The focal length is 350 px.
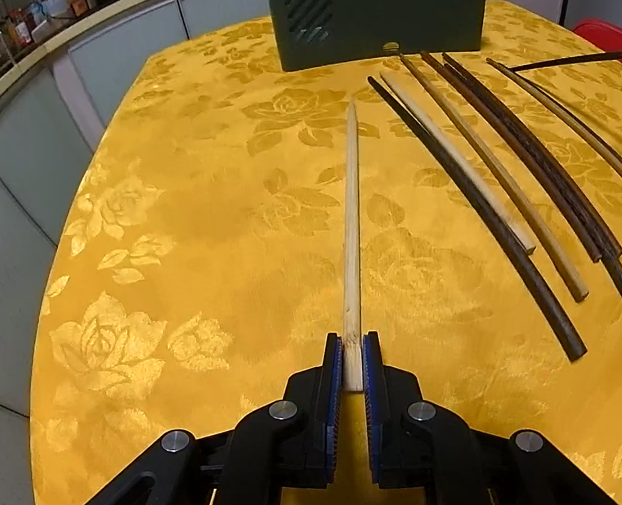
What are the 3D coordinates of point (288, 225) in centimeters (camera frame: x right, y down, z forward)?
(-1.1, -1.4, 17.2)

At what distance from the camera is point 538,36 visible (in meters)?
0.33

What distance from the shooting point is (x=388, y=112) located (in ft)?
0.73

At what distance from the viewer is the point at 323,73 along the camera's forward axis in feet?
0.92

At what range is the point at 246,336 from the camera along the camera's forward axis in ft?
0.46

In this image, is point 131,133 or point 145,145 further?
point 131,133

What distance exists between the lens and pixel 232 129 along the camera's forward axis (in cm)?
24.0

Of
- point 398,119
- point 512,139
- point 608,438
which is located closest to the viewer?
point 608,438

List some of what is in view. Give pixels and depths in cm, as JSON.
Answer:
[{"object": "holder", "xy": [399, 5], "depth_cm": 24.2}, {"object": "tabletop", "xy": [186, 229], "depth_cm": 18.4}, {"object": "pale chopstick", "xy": [352, 229], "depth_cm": 16.2}]

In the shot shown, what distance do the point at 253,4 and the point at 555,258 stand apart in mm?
996

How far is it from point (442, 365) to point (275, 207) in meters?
0.11

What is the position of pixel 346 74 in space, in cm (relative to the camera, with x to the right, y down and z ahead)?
(2.7, -15.5, 27.1)

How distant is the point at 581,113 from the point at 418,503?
306 mm

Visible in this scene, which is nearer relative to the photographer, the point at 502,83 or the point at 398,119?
the point at 398,119

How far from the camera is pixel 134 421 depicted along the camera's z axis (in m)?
0.12

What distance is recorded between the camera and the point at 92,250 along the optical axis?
0.19 m

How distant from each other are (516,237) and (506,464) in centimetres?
11.2

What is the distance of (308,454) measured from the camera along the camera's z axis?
0.07 meters
